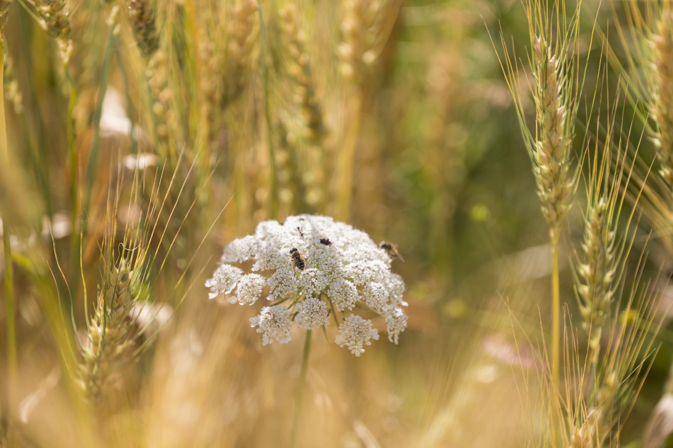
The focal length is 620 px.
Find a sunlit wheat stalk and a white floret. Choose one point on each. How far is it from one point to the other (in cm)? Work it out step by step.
Sunlit wheat stalk: at (551, 159), depth ≈ 26.3 cm
White floret: at (273, 324), depth ≈ 23.6 cm
Offset across the image ≈ 13.1 cm
Depth offset = 26.3 − 23.6 = 2.7 cm
Total distance = √(offset across the image² + depth offset²) = √(13.1² + 2.7²) = 13.4 cm
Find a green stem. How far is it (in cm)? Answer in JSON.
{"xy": [73, 152], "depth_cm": 27.9}
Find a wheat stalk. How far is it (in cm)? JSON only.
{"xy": [303, 75], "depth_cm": 34.0}
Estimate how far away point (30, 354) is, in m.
0.337
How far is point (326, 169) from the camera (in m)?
0.377
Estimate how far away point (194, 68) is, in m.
0.323
